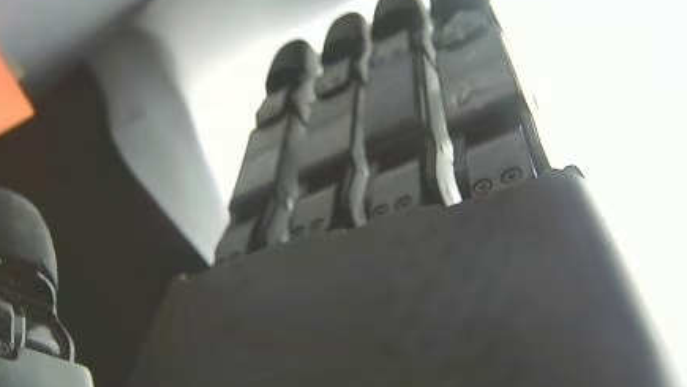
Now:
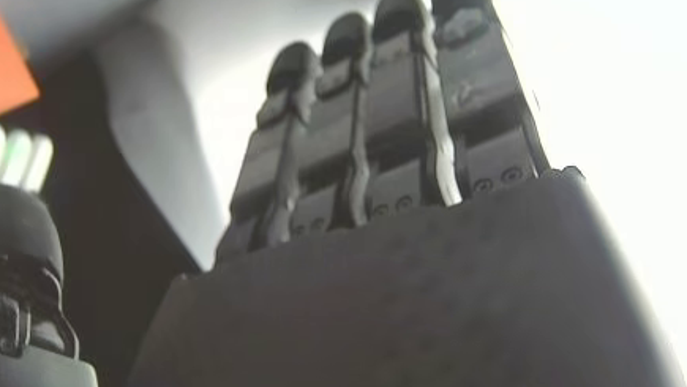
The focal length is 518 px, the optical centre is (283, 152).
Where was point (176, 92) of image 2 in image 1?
[172, 97]
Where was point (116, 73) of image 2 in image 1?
[113, 83]
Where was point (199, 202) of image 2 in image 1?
[202, 203]
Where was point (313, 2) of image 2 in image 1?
out of view
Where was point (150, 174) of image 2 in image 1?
[156, 180]
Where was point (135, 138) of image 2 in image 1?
[137, 145]
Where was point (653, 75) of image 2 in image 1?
[643, 36]
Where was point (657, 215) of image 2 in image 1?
[661, 178]
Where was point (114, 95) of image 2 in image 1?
[113, 105]
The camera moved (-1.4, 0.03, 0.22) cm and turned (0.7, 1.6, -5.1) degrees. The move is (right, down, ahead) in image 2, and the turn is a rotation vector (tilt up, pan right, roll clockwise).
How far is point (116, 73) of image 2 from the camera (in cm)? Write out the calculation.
In image 1: (113, 83)
Lens distortion: small
Without the rotation = (113, 83) rotated by (-0.7, -1.6, 5.1) degrees = (104, 73)
Shift in x = 104 - 116 = -12 px
Pixels from centre = 104 - 283 = -179 px
Depth = (focal length × move right - pixels from centre × move ahead) / shift = (518 × (-1.4) - (-179) × 0.22) / (-12) = (-725.2 - (-39.38)) / (-12) = -685.82 / (-12) = 57.2 cm
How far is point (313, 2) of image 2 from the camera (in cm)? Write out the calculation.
In image 1: out of view, so can't triangulate
Depth ≈ 43.1 cm
